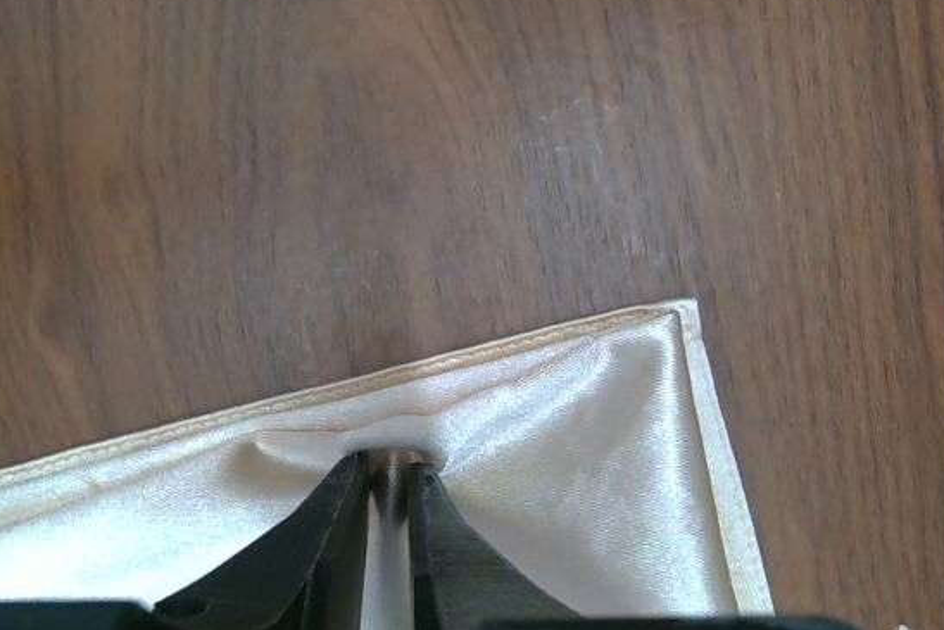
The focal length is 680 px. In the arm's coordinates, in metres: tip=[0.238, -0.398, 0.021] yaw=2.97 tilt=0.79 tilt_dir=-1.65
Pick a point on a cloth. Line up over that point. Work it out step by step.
Cloth: at (573, 437)
Going straight down, the gripper lands at: (391, 472)
Offset right in the image ≈ 0.041 m
Offset up in the image ≈ 0.008 m
Image right, in the arm's axes = (cos(yaw), sin(yaw)) = (cos(2.97), sin(2.97)) = (-0.985, 0.171)
Image up, in the arm's axes = (-sin(yaw), cos(yaw)) = (-0.171, -0.985)
Move = offset right * image right + offset up * image up = 0.041 * (-0.985, 0.171) + 0.008 * (-0.171, -0.985) = (-0.042, -0.001) m
New position = tip + move = (0.238, -0.398) + (-0.042, -0.001) = (0.196, -0.399) m
Distance to move = sqrt((-0.042)^2 + (-0.001)^2) = 0.042 m
Already lined up (within 0.02 m)? 0.042 >= 0.02, so no
